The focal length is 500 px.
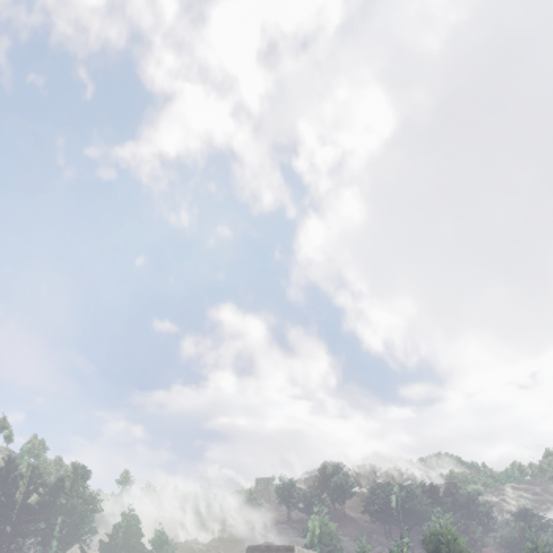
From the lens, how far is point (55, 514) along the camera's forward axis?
5840 cm

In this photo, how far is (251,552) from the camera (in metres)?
38.6

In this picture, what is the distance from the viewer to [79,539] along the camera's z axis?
209 ft

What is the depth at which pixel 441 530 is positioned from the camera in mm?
38364

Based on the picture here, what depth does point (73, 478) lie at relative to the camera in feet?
203
